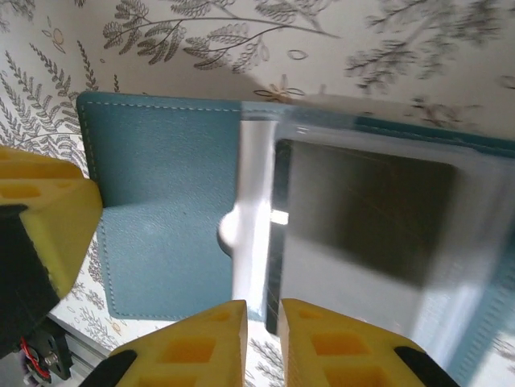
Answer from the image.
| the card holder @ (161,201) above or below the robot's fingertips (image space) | above |
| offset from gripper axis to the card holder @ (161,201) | 4 centimetres to the left and 1 centimetre up |
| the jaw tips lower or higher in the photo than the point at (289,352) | higher |
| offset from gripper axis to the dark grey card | 3 centimetres to the right and 2 centimetres up |
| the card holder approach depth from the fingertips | 4 centimetres |
